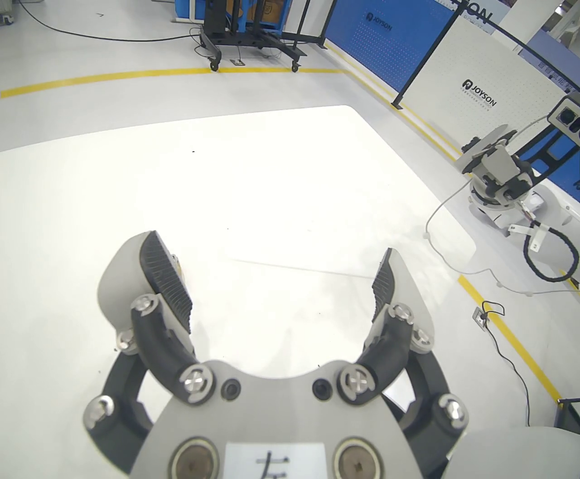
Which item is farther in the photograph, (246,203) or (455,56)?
(455,56)

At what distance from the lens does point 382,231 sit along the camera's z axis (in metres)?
0.471

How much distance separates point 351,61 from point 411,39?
0.800 meters

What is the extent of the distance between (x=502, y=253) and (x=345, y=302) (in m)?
2.398

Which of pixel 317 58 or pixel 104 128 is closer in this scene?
pixel 104 128

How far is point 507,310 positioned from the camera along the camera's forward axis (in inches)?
58.48

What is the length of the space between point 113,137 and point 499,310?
2.262 meters

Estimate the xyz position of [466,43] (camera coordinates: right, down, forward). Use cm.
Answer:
(185.5, -196.7, 192.5)

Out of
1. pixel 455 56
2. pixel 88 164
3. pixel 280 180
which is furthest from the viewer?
pixel 455 56

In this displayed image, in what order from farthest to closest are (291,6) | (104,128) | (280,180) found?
(291,6), (104,128), (280,180)

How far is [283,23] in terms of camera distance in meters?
2.507

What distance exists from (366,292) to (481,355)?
4.941 feet

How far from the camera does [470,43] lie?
6.240ft

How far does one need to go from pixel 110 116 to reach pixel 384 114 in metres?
2.704

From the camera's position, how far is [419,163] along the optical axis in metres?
2.206

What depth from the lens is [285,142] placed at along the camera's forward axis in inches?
19.76

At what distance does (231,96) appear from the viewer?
1808 mm

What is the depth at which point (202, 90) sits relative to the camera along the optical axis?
174.5cm

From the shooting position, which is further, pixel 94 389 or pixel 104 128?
pixel 104 128

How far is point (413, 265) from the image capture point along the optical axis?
1.495ft

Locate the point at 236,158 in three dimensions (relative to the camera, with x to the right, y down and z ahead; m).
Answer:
(-0.090, -0.161, 0.428)

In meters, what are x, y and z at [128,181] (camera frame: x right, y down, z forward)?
(-0.241, -0.090, 0.330)

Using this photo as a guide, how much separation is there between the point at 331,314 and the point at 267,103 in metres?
2.067
